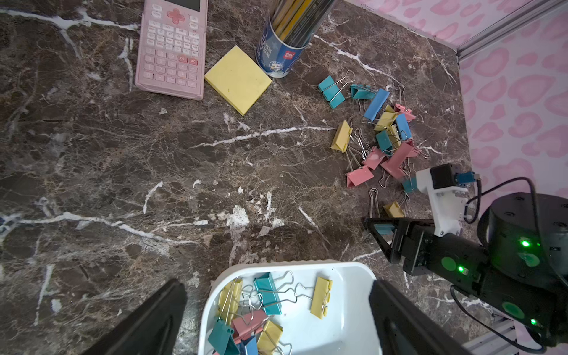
Q1. What distance is there between the surface at (403, 275) and the surface at (59, 264) in centimeters? No need to be exact.
A1. 53

Q2. depth check: the teal clip located at (383, 229) vs the surface at (403, 275), which is farther
A2. surface at (403, 275)

Q3. At what distance from the camera does the pink calculator located at (171, 45) appear in centimeters? No need to be exact.
A3. 27

Q4. Looking at this photo, what's the depth of the surface at (59, 264) in centimeters? No need to be exact.
A4. 21

Q5. So how far away from us is the surface at (313, 96) in this picture in centimeters? No need to be exact.
A5. 37

Q6. I want to know how far the surface at (120, 17) is from the camera. Give it in centimeters. No need to be exact.
A6. 27

Q7. distance camera the surface at (394, 169)
Give it in centimeters. No need to be exact.
A7. 40

